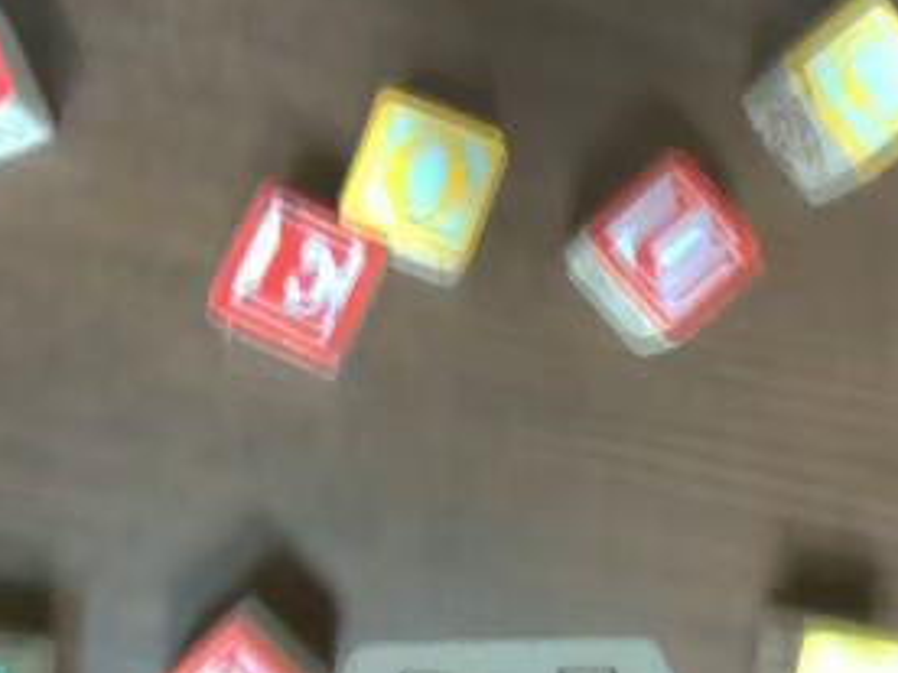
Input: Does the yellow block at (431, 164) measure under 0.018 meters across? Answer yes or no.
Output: no
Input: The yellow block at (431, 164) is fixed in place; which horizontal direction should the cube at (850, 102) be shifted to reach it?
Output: left
